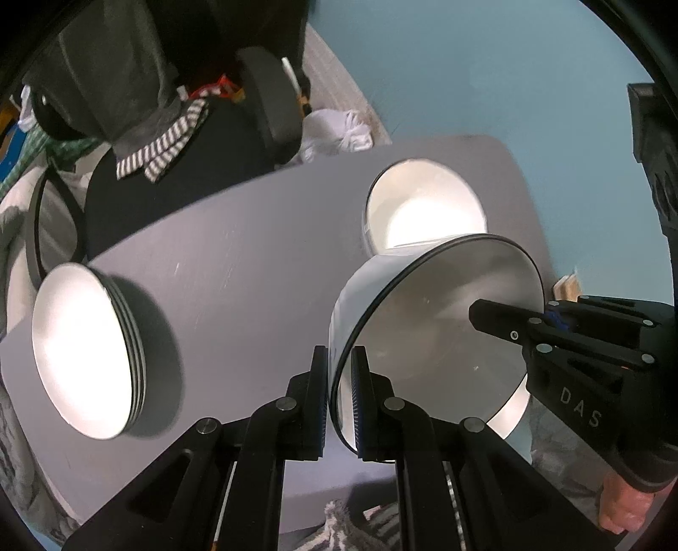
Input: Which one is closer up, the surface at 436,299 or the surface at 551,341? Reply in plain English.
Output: Looking at the surface at 436,299 and the surface at 551,341, what sits nearer the lens is the surface at 551,341.
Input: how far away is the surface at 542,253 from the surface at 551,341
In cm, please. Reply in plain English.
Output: The distance from the surface at 551,341 to the surface at 542,253 is 27cm.
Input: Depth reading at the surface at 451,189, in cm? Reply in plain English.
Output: In this image, the depth of the surface at 451,189 is roughly 20cm.
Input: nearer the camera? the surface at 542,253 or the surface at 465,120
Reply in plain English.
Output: Checking the surface at 542,253 against the surface at 465,120, the one with less depth is the surface at 542,253.
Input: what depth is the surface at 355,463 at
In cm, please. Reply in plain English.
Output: The surface at 355,463 sits 22cm from the camera.
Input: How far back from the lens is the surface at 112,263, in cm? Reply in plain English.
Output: The depth of the surface at 112,263 is 19cm.
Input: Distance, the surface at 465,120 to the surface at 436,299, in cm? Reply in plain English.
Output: The direct distance between the surface at 465,120 and the surface at 436,299 works out to 36cm.
